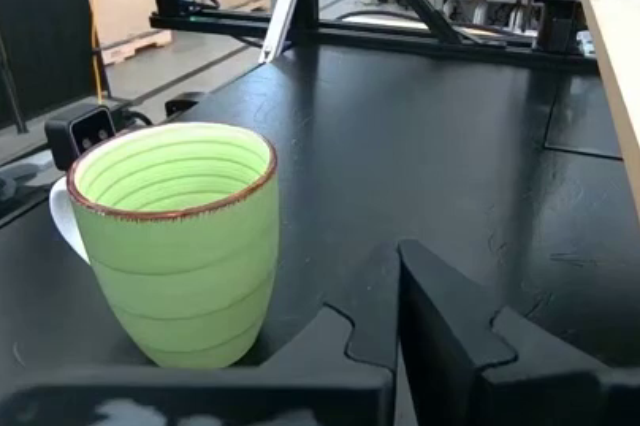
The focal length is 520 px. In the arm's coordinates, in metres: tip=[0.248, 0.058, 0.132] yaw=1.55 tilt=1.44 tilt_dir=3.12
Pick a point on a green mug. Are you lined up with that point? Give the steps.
Green mug: pixel (178, 243)
Where the gripper would land, going straight down: below the image
Gap right in the image ≈ -0.079 m
Gap up in the image ≈ 0.084 m
Image right, in the arm's axes = (cos(yaw), sin(yaw)) = (cos(1.55), sin(1.55)) = (0.021, 1.000)
Image up, in the arm's axes = (-sin(yaw), cos(yaw)) = (-1.000, 0.021)
Move = gap right × image right + gap up × image up = -0.079 × (0.021, 1.000) + 0.084 × (-1.000, 0.021) = (-0.086, -0.077) m
New position = tip + move = (0.248, 0.058) + (-0.086, -0.077) = (0.162, -0.019) m
Distance to move = √((-0.086)² + (-0.077)²) = 0.115 m
Lined up (within 0.02 m)? 0.115 ≥ 0.02, so no
